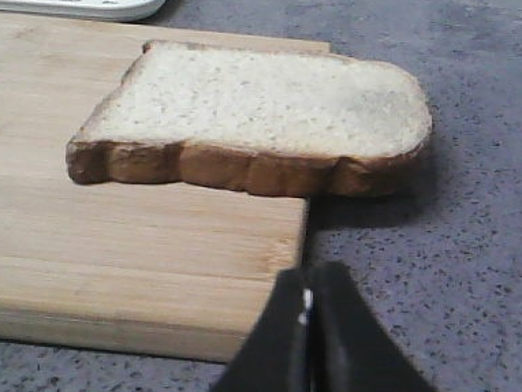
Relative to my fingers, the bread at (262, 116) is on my left.
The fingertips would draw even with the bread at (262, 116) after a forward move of 16.2 centimeters.
